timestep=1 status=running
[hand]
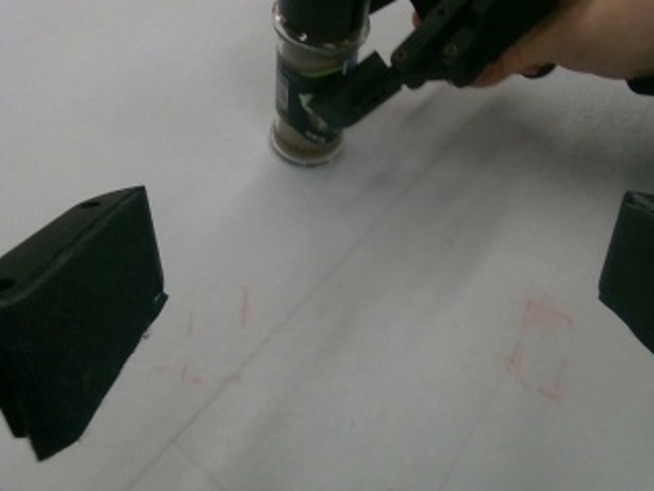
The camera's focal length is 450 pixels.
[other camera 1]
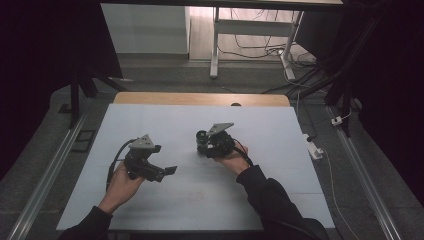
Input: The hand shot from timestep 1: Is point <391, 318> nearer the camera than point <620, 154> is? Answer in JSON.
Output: {"value": true}
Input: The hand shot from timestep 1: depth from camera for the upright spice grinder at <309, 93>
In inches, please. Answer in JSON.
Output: {"value_in": 7.9}
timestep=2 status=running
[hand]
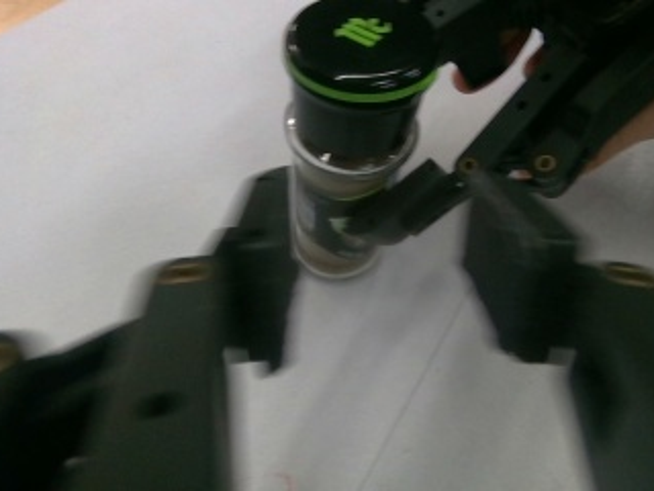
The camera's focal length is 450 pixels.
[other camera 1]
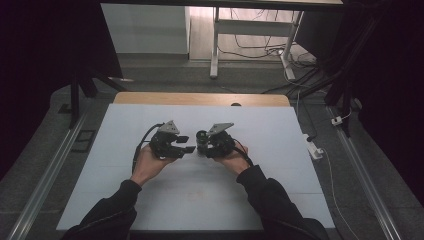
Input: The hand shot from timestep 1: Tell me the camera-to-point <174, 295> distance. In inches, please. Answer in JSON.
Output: {"value_in": 7.9}
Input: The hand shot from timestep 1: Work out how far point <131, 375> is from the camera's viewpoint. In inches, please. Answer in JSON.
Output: {"value_in": 7.1}
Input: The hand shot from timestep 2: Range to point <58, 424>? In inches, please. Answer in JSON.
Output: {"value_in": 2.6}
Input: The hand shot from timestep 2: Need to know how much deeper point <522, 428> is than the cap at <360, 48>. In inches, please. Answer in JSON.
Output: {"value_in": 2.3}
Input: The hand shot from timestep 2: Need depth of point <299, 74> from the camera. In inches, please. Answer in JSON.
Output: {"value_in": 4.4}
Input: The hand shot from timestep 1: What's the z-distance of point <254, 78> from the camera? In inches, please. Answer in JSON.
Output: {"value_in": 10.9}
